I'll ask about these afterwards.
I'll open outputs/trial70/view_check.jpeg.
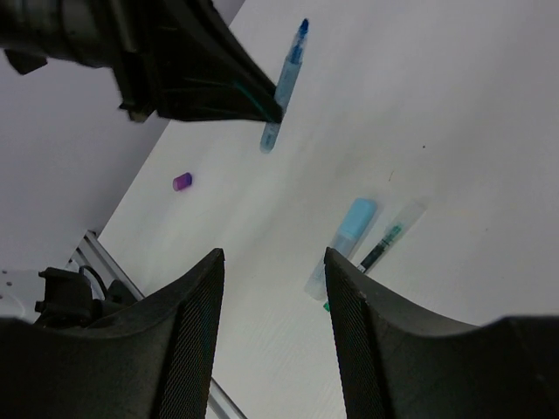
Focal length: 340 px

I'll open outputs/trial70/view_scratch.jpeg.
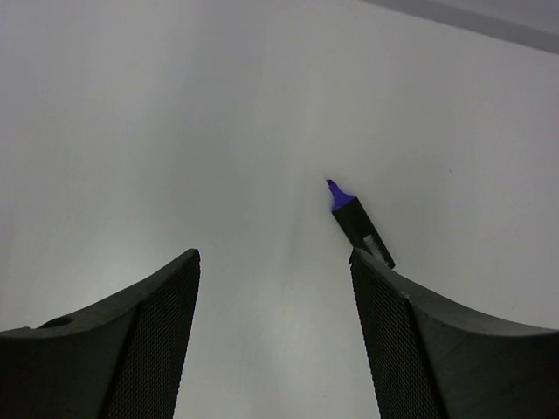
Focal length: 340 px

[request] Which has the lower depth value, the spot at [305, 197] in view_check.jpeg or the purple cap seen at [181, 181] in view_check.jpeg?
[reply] spot at [305, 197] in view_check.jpeg
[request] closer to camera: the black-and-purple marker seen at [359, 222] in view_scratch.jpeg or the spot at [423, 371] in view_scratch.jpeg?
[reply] spot at [423, 371] in view_scratch.jpeg
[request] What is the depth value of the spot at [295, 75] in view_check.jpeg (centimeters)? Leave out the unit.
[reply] 21.8
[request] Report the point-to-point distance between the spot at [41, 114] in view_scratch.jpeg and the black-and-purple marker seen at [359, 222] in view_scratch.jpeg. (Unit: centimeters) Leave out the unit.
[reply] 30.6
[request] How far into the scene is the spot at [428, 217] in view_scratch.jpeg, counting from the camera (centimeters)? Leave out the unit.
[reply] 33.1
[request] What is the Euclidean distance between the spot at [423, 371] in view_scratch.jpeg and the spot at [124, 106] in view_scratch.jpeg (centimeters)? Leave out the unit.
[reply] 32.6
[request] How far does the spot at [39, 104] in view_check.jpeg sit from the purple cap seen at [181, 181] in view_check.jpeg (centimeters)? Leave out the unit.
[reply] 30.3
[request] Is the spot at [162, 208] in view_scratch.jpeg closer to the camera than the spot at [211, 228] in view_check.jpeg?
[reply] Yep
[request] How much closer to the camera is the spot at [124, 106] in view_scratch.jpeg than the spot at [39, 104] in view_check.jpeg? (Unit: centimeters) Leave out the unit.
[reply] 29.2
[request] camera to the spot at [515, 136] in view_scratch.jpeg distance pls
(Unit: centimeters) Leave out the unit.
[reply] 34.9
